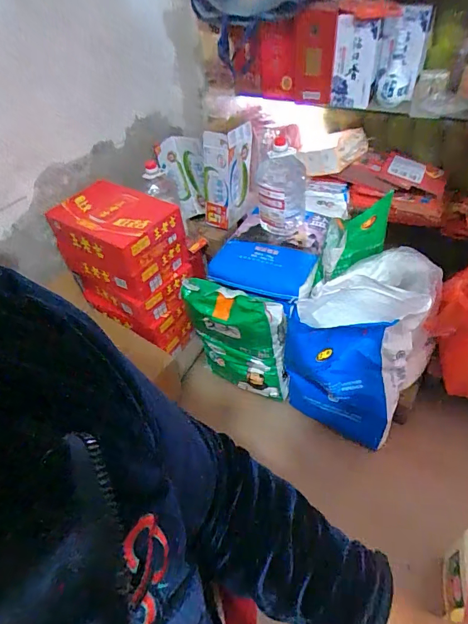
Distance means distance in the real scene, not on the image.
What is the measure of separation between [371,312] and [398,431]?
477 mm

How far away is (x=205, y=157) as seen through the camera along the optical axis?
177.6 cm

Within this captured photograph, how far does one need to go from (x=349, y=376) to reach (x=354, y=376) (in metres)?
0.017

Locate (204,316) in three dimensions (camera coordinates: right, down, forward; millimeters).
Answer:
(-97, 14, 1329)

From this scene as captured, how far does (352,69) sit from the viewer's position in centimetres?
139.4

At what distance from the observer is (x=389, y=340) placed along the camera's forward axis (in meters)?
1.092

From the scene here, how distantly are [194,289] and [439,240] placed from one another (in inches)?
38.33

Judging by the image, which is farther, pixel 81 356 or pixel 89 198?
pixel 89 198

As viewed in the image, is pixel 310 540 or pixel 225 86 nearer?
pixel 310 540

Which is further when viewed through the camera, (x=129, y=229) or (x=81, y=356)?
(x=129, y=229)

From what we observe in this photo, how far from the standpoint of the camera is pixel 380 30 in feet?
4.166

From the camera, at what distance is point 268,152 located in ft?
4.670

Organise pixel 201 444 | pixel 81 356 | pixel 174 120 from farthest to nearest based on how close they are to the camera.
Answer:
pixel 174 120, pixel 201 444, pixel 81 356

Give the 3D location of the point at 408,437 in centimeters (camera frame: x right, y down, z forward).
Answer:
(58.5, 41.9, 134.6)

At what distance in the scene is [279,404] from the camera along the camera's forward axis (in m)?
1.543

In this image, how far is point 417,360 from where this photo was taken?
130.7cm

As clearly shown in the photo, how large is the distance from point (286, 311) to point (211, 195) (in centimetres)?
74.3

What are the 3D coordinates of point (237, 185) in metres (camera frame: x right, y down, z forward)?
(0.013, -0.540, 1.715)

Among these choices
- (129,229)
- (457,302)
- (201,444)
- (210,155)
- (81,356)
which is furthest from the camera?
(210,155)

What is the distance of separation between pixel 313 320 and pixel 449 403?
55.8 centimetres

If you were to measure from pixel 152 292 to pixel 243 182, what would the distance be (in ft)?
2.072

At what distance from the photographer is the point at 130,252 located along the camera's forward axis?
4.344 ft

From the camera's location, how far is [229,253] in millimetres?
1477
